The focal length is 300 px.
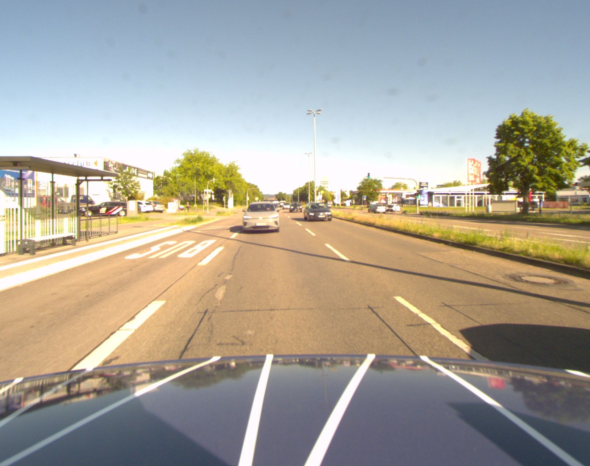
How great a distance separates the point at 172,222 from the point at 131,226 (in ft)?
16.6

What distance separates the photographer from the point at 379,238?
13.5 metres

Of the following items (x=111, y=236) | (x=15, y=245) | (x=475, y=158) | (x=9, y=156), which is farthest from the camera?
(x=475, y=158)

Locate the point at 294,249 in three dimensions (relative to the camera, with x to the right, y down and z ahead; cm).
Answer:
(-8, 53, 1080)

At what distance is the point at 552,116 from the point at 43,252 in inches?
1680

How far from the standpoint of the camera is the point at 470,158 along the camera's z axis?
51.9m

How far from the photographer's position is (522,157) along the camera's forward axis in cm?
3201

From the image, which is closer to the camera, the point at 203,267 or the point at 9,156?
the point at 203,267

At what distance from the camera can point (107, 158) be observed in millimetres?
32644

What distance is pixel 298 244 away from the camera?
11.8 m

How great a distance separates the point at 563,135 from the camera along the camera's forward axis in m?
30.3

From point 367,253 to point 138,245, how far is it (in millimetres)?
8647

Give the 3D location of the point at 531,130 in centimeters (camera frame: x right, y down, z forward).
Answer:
(2349, -1045, 3146)

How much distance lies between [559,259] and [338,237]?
772cm

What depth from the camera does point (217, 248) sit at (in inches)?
435

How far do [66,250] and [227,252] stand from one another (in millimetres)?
5404

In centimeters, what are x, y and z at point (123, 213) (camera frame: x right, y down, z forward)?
(-1649, -185, 2723)

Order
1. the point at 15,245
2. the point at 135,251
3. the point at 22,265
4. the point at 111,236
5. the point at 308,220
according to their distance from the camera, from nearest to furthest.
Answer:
1. the point at 22,265
2. the point at 15,245
3. the point at 135,251
4. the point at 111,236
5. the point at 308,220

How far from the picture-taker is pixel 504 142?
3375 centimetres

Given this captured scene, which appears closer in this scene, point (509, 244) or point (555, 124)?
point (509, 244)

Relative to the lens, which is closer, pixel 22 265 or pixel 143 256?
pixel 22 265

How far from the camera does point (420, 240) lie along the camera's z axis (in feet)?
39.6

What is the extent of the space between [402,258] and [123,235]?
1215 cm
